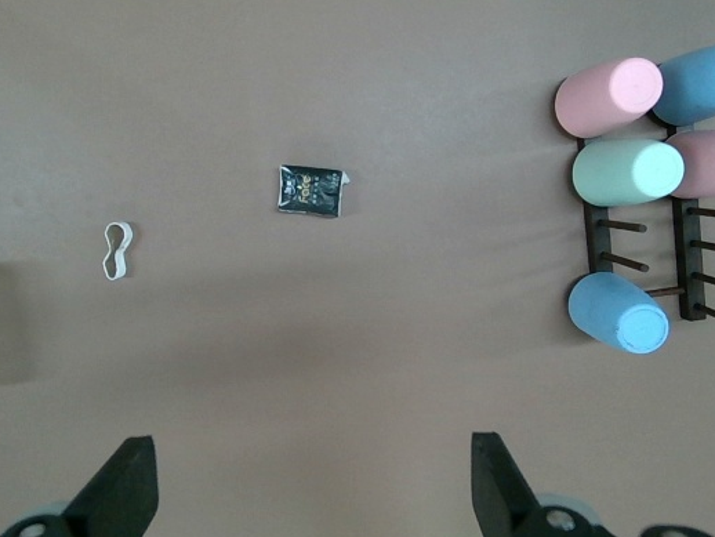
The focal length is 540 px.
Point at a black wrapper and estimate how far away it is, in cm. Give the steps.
Position in the image: (314, 191)
Opposite edges: (279, 188), (342, 194)
Span in the image = sqrt((342 - 279)^2 + (194 - 188)^2) = 63 px
Actual span: about 7.6 cm
Distance from the camera = focal length * actual span / span in the image = 540 * 7.6 / 63 = 65.1 cm
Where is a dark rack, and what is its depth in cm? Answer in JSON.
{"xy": [689, 260], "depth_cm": 65.1}
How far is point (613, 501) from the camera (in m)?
0.699
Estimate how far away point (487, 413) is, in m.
0.686
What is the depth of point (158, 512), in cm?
70.7
